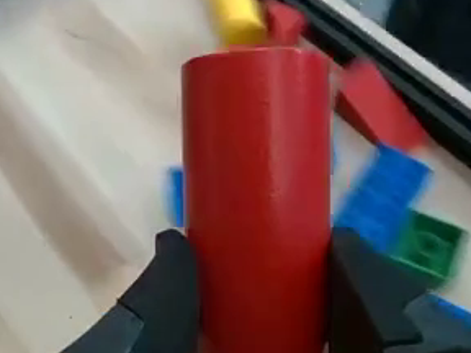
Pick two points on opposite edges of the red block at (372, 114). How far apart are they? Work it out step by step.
Real span ≈ 3.4 cm
Edges: (355, 128), (398, 95)
Span in pixels = √((398 − 355)² + (128 − 95)²) = 54 px
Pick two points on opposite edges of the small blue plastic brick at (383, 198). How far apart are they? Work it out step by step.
Real span ≈ 3.1 cm
Edges: (356, 185), (407, 210)
Span in pixels = √((407 − 356)² + (210 − 185)²) = 57 px
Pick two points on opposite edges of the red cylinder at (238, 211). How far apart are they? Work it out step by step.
Real span ≈ 2.6 cm
Edges: (186, 213), (327, 210)
Span in pixels = √((327 − 186)² + (213 − 210)²) = 141 px
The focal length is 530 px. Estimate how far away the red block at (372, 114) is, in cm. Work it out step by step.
Depth = focal length × real span / span in pixels = 530 × 3.4 / 54 = 33.4 cm
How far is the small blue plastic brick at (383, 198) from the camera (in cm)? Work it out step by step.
Depth = focal length × real span / span in pixels = 530 × 3.1 / 57 = 28.8 cm
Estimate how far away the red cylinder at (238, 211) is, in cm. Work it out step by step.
Depth = focal length × real span / span in pixels = 530 × 2.6 / 141 = 9.8 cm
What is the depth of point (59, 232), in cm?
32.7
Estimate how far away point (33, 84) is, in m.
0.38
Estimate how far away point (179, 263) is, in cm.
9.1
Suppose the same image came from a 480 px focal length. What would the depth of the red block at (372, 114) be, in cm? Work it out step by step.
Depth = focal length × real span / span in pixels = 480 × 3.4 / 54 = 30.2 cm
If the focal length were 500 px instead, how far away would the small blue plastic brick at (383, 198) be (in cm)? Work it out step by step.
Depth = focal length × real span / span in pixels = 500 × 3.1 / 57 = 27.2 cm
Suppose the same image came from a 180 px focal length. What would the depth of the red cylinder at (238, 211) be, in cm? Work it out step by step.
Depth = focal length × real span / span in pixels = 180 × 2.6 / 141 = 3.3 cm
